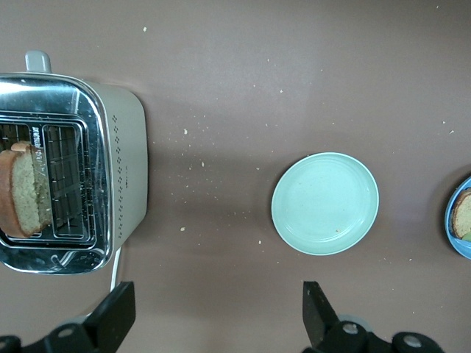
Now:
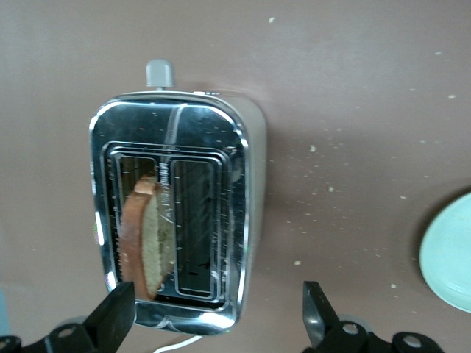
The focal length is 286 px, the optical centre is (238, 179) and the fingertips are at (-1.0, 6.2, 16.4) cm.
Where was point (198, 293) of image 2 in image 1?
[72, 236]
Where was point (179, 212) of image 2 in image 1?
[57, 170]
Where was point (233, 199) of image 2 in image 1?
[92, 154]
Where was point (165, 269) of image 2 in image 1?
[42, 217]
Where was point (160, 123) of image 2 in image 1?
[29, 95]
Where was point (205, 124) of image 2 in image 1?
[66, 96]
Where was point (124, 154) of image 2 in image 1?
[2, 121]
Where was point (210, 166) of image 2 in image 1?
[75, 130]
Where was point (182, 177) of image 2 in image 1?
[57, 142]
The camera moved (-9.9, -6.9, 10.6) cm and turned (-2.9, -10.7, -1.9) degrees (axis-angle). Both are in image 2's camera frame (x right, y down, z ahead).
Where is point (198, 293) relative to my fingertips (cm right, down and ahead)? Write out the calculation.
Same point in image 1: (72, 236)
Lens distortion: small
With the camera's turn undone = (72, 236) rotated by (2.9, 10.7, 1.9) degrees = (137, 213)
Disparity in y = 213 - 293 = -80 px
Pixels from centre = 213 - 179 = 34 px
Depth = (focal length × move down - pixels from centre × move ahead) / disparity = (286 × (-6.9) - 34 × 10.6) / (-80) = (-1973.4 - 360.4) / (-80) = -2333.8 / (-80) = 29.2 cm
Right of the camera = (x - centre x) × depth / focal length = (198 - 238) × 29.2 / 286 = -4.1 cm
Down from the camera = (y - centre y) × depth / focal length = (293 - 179) × 29.2 / 286 = 11.6 cm
Offset = (right, down, depth) - fingertips = (-4.1, 11.6, 29.2) - (-1.0, 6.2, 16.4) = (-3.1, 5.4, 12.8) cm
Is that point where the fingertips would close? no
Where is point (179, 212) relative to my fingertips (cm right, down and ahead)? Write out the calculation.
Same point in image 1: (57, 170)
Lens distortion: small
With the camera's turn undone = (57, 170) rotated by (2.9, 10.7, 1.9) degrees = (125, 152)
Disparity in y = 152 - 212 = -60 px
Pixels from centre = 152 - 179 = -27 px
Depth = (focal length × move down - pixels from centre × move ahead) / disparity = (286 × (-6.9) - (-27) × 10.6) / (-60) = (-1973.4 - (-286.2)) / (-60) = -1687.2 / (-60) = 28.1 cm
Right of the camera = (x - centre x) × depth / focal length = (179 - 238) × 28.1 / 286 = -5.8 cm
Down from the camera = (y - centre y) × depth / focal length = (212 - 179) × 28.1 / 286 = 3.2 cm
Offset = (right, down, depth) - fingertips = (-5.8, 3.2, 28.1) - (-1.0, 6.2, 16.4) = (-4.8, -3.0, 11.7) cm
Is that point where the fingertips would close? no
